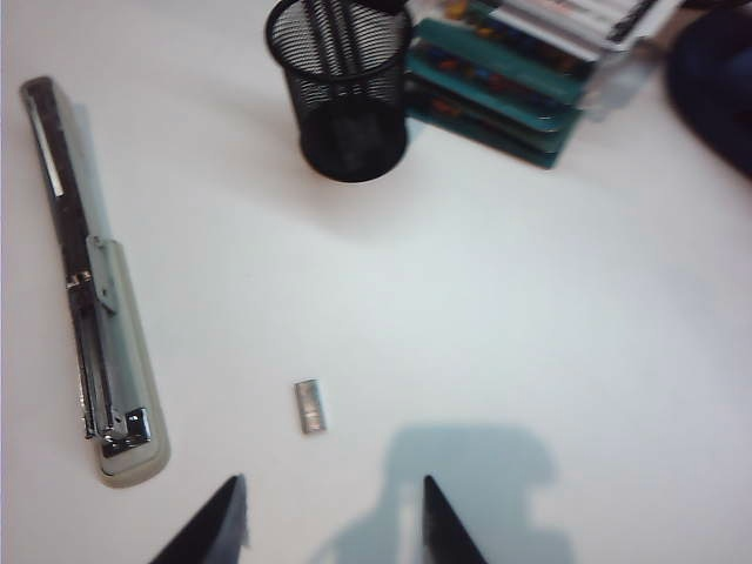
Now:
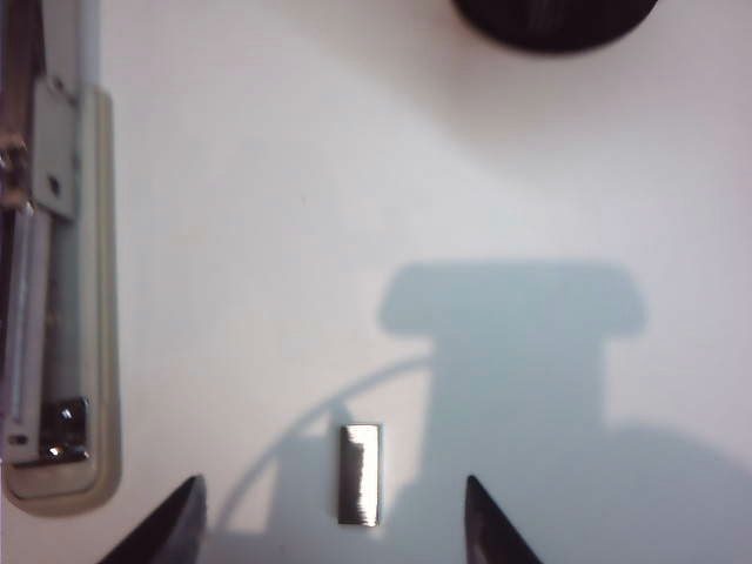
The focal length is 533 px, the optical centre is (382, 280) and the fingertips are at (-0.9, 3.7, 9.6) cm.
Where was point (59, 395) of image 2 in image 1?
[126, 409]
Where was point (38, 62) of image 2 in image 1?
[83, 229]
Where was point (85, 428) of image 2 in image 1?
[145, 424]
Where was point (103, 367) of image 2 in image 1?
[150, 389]
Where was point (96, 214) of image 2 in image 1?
[127, 306]
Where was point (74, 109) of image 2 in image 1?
[103, 252]
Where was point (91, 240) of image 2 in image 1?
[128, 321]
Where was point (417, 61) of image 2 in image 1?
[293, 193]
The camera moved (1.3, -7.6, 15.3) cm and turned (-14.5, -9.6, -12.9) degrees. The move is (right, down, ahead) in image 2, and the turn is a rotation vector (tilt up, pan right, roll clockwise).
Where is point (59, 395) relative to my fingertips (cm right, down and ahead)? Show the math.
In image 1: (126, 409)
Lens distortion: small
With the camera's turn undone = (126, 409) rotated by (14.5, 9.6, 12.9) degrees = (226, 223)
Shift in y = 223 - 395 = -172 px
Pixels from centre = 223 - 280 = -57 px
Depth = (focal length · move down - pixels from centre · move ahead) / shift = (533 · (-7.6) - (-57) · 15.3) / (-172) = (-4050.8 - (-872.1)) / (-172) = -3178.7 / (-172) = 18.5 cm
Right of the camera = (x - centre x) · depth / focal length = (59 - 382) · 18.5 / 533 = -11.2 cm
Down from the camera = (y - centre y) · depth / focal length = (395 - 280) · 18.5 / 533 = 4.0 cm
From the fingertips = (right, down, depth) - fingertips = (-11.2, 4.0, 18.5) - (-0.9, 3.7, 9.6) = (-10.3, 0.3, 8.9) cm
Between the fingers? no
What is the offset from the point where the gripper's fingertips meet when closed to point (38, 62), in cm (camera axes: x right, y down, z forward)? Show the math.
In image 1: (83, 229)
Lens distortion: small
With the camera's turn undone = (83, 229) rotated by (14.5, 9.6, 12.9) degrees = (208, 39)
Shift in x = 208 - 38 = 170 px
Pixels from centre = 208 - 382 = -174 px
Depth = (focal length · move right - pixels from centre · move ahead) / shift = (533 · 1.3 - (-174) · 15.3) / 170 = (692.9 - (-2662.2)) / 170 = 3355.1 / 170 = 19.7 cm
Right of the camera = (x - centre x) · depth / focal length = (38 - 382) · 19.7 / 533 = -12.7 cm
Down from the camera = (y - centre y) · depth / focal length = (62 - 280) · 19.7 / 533 = -8.1 cm
From the fingertips = (right, down, depth) - fingertips = (-12.7, -8.1, 19.7) - (-0.9, 3.7, 9.6) = (-11.8, -11.8, 10.1) cm
Between the fingers? no
